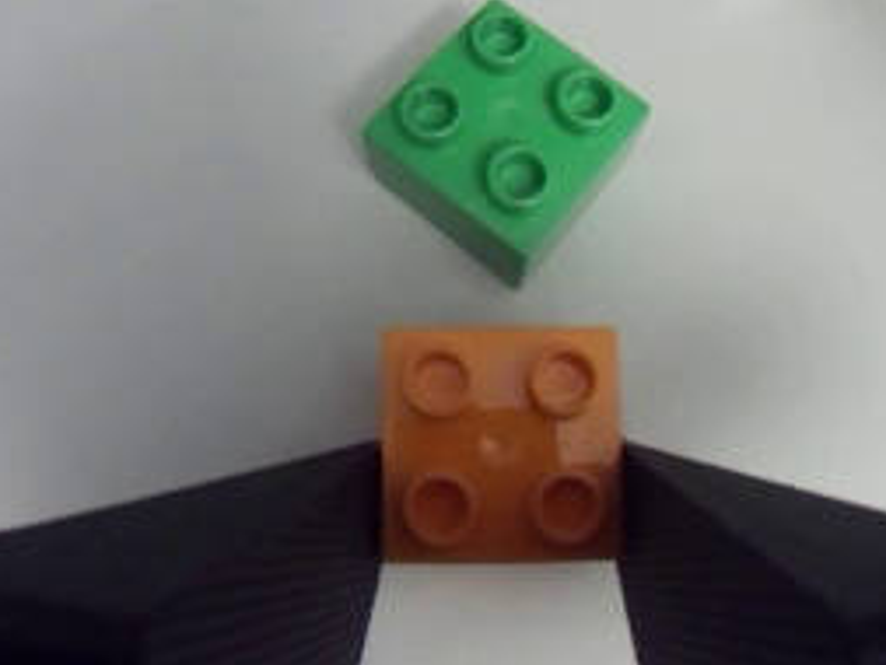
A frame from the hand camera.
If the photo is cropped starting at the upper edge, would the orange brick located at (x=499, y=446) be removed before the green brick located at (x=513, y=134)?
no
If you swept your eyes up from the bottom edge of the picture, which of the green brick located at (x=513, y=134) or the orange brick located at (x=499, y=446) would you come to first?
the orange brick
